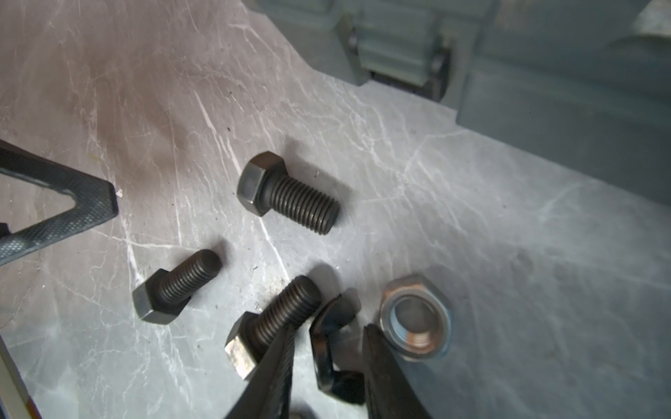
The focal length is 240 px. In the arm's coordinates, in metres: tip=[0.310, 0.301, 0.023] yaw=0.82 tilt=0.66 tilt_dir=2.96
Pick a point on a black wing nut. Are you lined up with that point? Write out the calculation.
Black wing nut: pixel (324, 357)
Where the gripper would land, going straight down: (325, 337)
Error right in the picture ≈ 0.000 m
Error up in the picture ≈ -0.006 m
Picture right, in the arm's axes = (cos(yaw), sin(yaw)) = (cos(0.82), sin(0.82)) = (0.682, 0.731)
Picture up, in the arm's axes = (-sin(yaw), cos(yaw)) = (-0.731, 0.682)
Move = error right · picture right + error up · picture up = 0.000 · (0.682, 0.731) + (-0.006) · (-0.731, 0.682) = (0.004, -0.004) m
New position = tip + move = (0.310, 0.301) + (0.004, -0.004) = (0.314, 0.297) m
Length of the move = √(0.004² + (-0.004)²) = 0.006 m
Lined up (within 0.02 m)? 0.006 < 0.02, so yes
